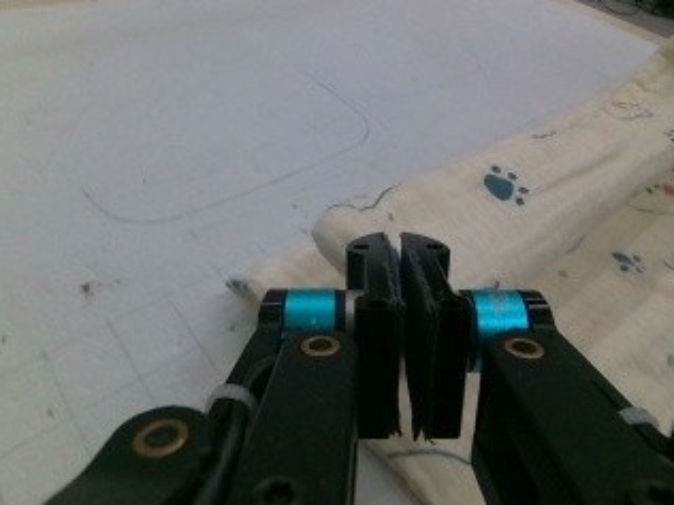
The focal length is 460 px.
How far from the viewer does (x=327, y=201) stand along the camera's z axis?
0.204 meters

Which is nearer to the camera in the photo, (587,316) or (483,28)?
(587,316)

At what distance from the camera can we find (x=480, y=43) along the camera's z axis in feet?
1.161

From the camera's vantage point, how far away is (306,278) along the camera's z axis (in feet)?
0.540

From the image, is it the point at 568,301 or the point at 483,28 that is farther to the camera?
the point at 483,28

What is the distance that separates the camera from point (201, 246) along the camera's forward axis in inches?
6.98

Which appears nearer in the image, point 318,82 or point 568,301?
point 568,301

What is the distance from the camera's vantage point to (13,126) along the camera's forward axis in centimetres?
21.4

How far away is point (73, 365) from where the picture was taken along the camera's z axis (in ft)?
0.456

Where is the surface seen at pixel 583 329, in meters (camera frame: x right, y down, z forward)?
(0.093, 0.029, 0.172)

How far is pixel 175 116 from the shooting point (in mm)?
235

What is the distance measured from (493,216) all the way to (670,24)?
3.360 m

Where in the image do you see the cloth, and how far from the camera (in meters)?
[579,177], 0.193 meters

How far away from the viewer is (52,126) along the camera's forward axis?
0.217 metres

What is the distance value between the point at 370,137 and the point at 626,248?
0.134m

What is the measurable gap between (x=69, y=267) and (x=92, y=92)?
12.2cm

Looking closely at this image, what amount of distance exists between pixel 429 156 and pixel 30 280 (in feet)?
0.596

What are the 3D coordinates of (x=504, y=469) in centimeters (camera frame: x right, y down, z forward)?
(2.5, 3.2, 6.8)
